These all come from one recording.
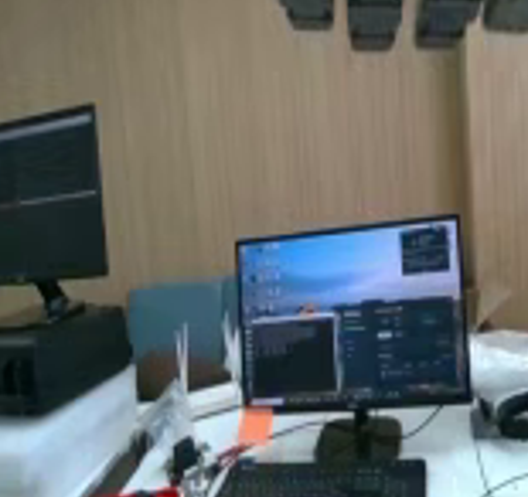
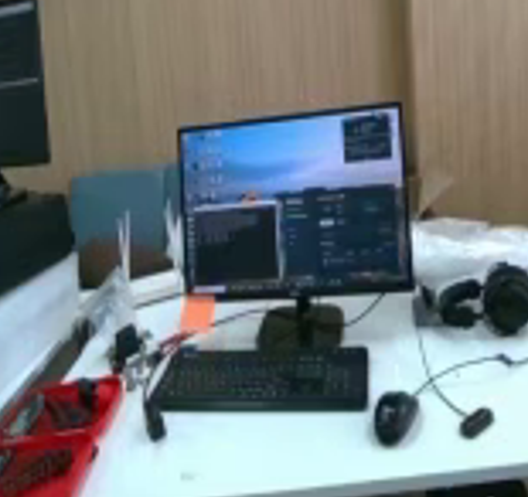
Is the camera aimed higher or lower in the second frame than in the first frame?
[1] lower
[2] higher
1
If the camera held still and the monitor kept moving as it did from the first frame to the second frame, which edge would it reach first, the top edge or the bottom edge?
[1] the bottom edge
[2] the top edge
2
